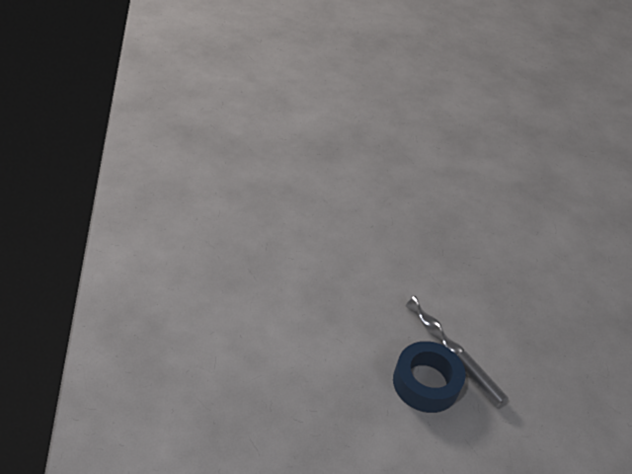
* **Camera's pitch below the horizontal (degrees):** 46
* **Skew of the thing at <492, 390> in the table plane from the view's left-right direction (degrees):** 55
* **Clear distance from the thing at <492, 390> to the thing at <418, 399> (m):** 0.005
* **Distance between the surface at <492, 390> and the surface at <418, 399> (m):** 0.059
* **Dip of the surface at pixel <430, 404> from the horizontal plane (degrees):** 90
